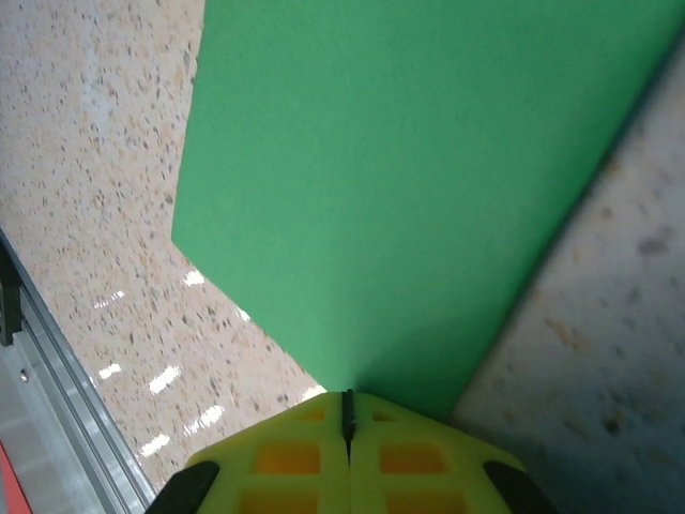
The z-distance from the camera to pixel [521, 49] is 59 mm.
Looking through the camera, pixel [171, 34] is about 114 mm away.
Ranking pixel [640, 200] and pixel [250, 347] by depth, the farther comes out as pixel [250, 347].
